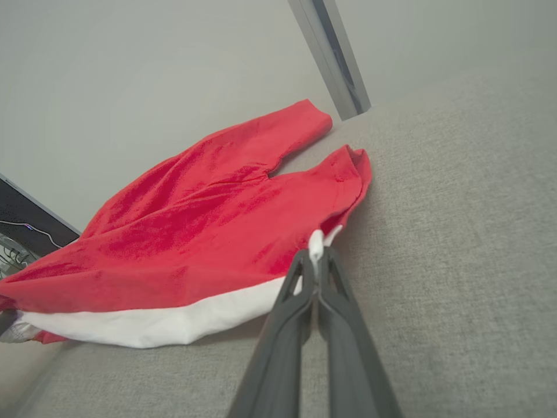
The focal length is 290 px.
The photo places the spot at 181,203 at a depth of 26 cm.
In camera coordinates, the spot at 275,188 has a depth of 23 cm.
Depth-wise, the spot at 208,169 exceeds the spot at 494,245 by 20 cm.
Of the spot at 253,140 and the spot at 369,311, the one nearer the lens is the spot at 369,311.
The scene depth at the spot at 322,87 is 58 cm.
